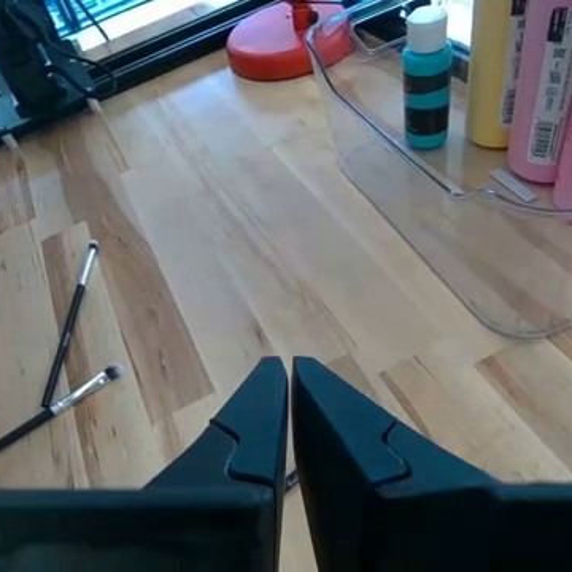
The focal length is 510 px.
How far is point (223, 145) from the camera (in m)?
0.490
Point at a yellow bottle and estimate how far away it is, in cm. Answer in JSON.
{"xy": [483, 65], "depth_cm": 35.5}
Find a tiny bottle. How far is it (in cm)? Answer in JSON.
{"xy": [428, 54], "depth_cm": 35.9}
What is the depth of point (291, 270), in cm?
36.3
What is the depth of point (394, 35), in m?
0.538
